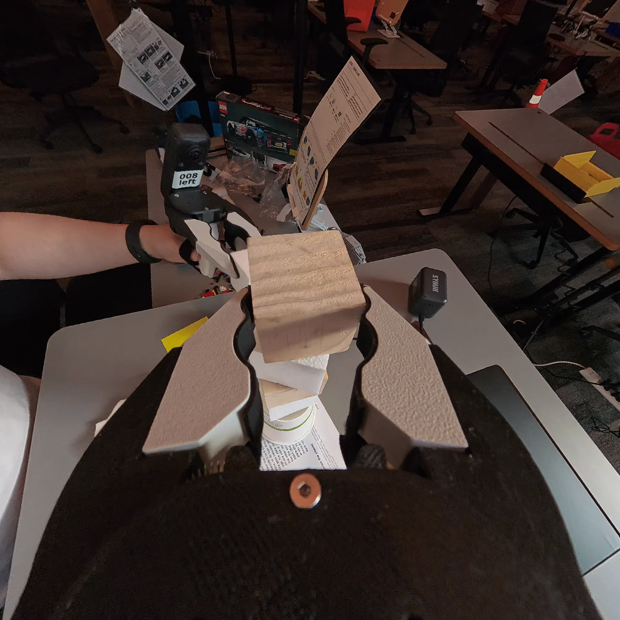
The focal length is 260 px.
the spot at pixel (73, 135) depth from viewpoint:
238 centimeters
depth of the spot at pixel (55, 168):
214 centimeters
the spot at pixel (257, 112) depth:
108 centimeters
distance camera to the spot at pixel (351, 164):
261 centimeters
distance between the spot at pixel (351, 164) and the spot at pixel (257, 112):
177 centimeters
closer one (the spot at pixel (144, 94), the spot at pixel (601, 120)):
the spot at pixel (144, 94)
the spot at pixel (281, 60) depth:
384 centimeters
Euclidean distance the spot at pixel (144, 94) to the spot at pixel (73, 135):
114 centimeters
